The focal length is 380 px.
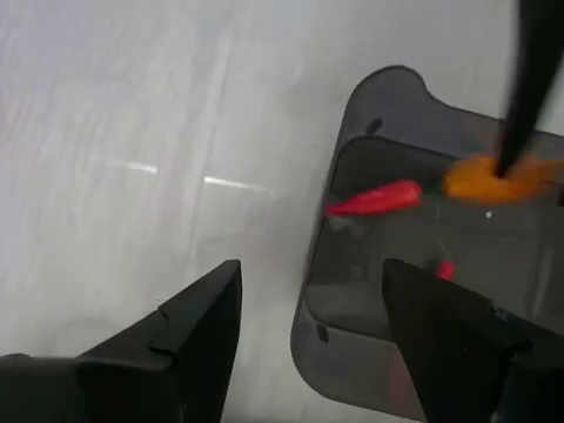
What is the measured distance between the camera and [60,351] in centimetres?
22.2

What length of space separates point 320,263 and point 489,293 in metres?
0.106

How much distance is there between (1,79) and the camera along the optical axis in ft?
0.740

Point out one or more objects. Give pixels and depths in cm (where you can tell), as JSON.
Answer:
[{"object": "red pepper", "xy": [373, 199], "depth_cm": 22.4}, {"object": "orange pepper", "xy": [497, 183]}]

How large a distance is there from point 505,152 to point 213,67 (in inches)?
7.01

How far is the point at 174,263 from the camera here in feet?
0.745

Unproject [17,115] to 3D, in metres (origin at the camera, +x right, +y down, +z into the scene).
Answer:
(-0.160, -0.058, 0.225)

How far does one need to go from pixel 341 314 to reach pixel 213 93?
0.154 m

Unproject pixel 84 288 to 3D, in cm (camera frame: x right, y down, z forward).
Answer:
(-11.8, 4.6, 22.4)

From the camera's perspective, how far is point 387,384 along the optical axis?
0.227 meters

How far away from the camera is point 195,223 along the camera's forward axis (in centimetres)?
22.8

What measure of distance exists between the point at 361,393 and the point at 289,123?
0.168 m

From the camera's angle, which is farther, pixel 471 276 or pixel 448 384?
pixel 471 276

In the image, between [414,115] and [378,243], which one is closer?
[414,115]

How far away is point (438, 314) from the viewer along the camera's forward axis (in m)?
0.075

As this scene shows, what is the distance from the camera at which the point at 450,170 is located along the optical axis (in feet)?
0.758

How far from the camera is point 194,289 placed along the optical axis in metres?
0.084
